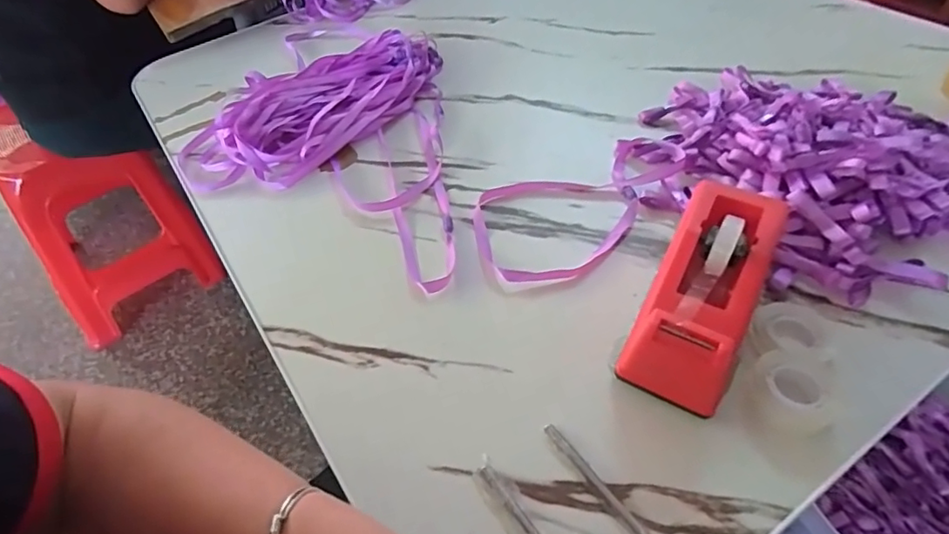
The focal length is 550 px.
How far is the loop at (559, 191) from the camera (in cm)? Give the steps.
Edge pixels: (472, 221), (635, 221)
Actual size ≈ 13.8 cm
Apparent size = 635 - 472 = 163 px
Depth = focal length · actual size / apparent size = 550 · 13.8 / 163 = 46.6 cm
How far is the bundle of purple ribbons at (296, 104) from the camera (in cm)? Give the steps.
Edge pixels: (188, 185), (423, 37)
Actual size ≈ 31.1 cm
Apparent size = √((423 - 188)² + (185 - 37)²) = 278 px
Depth = focal length · actual size / apparent size = 550 · 31.1 / 278 = 61.5 cm
